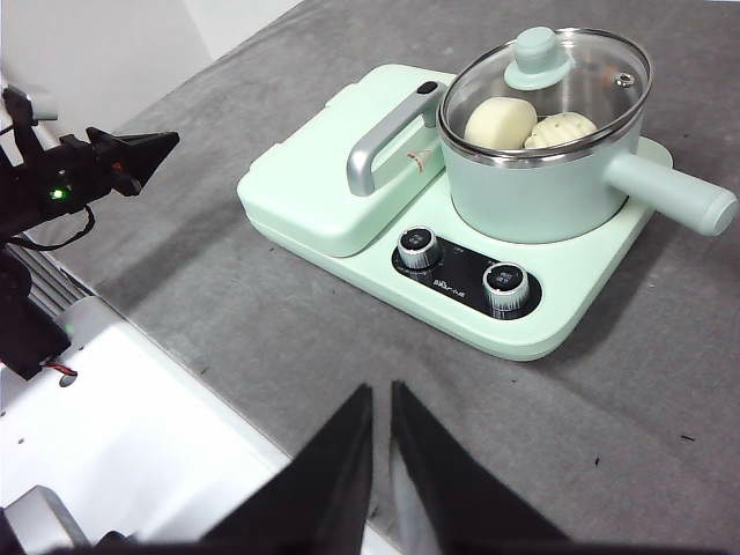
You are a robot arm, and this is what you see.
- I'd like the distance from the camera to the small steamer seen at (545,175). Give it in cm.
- Around 37.3 cm.
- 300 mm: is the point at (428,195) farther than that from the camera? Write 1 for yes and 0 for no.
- 1
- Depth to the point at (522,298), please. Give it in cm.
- Around 38.6 cm.
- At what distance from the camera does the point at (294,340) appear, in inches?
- Around 19.3 in.
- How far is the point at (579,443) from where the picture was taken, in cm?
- Around 36.9 cm.
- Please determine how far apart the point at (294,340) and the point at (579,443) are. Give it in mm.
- Around 259 mm.
